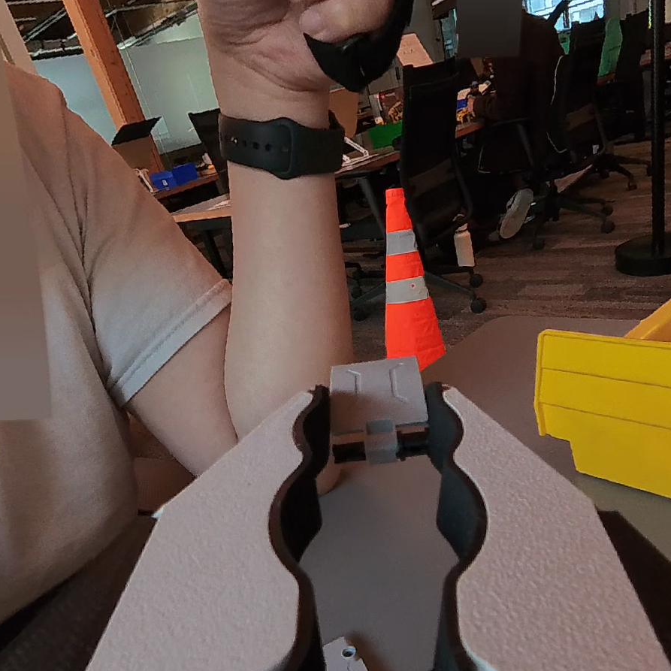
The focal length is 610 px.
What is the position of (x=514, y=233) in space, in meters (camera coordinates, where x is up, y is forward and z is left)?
(0.581, 3.735, -1.099)

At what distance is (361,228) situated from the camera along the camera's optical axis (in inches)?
108.42

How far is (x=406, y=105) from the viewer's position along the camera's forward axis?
7.970ft

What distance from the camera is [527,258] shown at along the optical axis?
3.342 metres

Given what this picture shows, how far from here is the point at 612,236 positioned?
3270 mm

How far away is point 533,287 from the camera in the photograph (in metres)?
2.857

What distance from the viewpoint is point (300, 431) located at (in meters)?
0.115

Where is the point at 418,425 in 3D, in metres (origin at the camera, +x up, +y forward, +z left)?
(-0.022, 0.141, -0.020)

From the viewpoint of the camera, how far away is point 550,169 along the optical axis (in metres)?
3.442

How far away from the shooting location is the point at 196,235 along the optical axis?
4624 millimetres

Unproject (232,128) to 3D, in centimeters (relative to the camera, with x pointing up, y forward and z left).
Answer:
(10.1, 34.1, 5.0)

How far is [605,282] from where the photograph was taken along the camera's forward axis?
105.37 inches
